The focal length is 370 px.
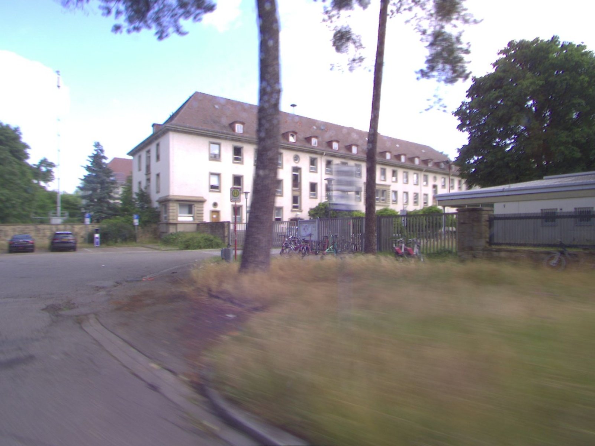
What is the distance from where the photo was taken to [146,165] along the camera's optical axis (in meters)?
47.1

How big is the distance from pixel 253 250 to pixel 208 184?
3406 centimetres

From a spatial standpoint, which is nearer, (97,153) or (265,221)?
(265,221)

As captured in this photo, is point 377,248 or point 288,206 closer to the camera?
point 377,248

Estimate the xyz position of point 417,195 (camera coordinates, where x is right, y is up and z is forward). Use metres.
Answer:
(21.50, 4.75, 66.04)

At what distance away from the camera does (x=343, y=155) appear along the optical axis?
178ft

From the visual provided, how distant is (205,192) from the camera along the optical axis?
1642 inches

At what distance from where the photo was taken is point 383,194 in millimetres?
62003

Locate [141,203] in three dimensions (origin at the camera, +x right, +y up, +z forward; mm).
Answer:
(-18696, 2248, 43361)

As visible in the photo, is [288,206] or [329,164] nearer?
[288,206]

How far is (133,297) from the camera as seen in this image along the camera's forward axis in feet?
28.7

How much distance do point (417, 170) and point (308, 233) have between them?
1917 inches

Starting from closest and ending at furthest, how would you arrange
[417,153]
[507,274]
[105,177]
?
1. [507,274]
2. [105,177]
3. [417,153]

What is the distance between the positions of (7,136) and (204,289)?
64.8 m

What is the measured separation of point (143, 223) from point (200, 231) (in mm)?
8600

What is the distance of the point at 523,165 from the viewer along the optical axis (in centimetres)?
3093

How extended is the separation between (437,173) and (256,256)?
67208mm

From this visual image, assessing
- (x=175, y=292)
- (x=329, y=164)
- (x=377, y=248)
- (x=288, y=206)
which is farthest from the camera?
(x=329, y=164)

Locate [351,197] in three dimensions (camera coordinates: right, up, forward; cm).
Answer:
(63, 29, 428)

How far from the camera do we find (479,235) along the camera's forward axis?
1531cm

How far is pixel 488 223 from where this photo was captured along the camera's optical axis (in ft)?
50.6

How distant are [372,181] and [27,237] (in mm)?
27109

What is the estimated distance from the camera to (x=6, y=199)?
4141cm
